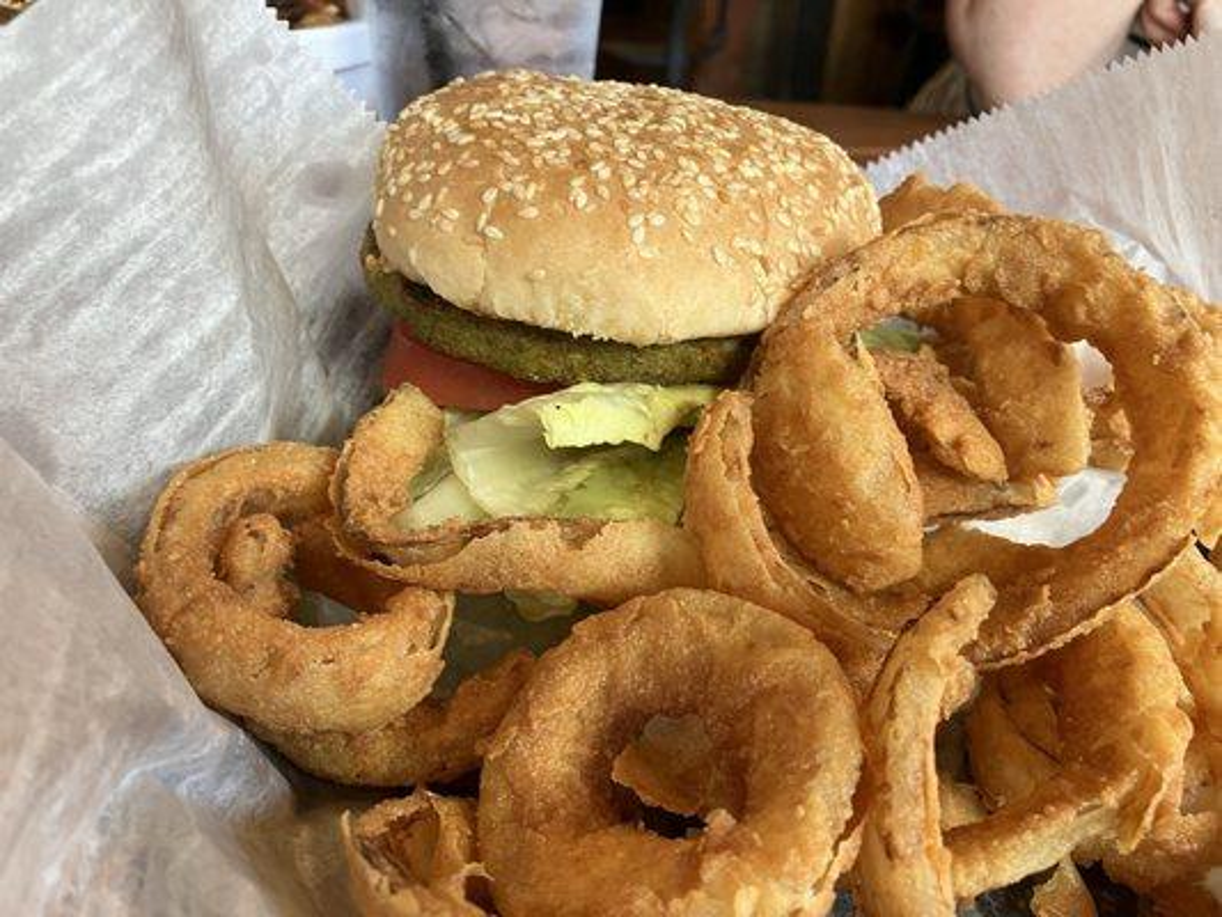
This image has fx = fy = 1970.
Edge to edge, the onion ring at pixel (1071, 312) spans 9.2 centimeters.
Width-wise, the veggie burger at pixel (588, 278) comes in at 11.9 centimeters.
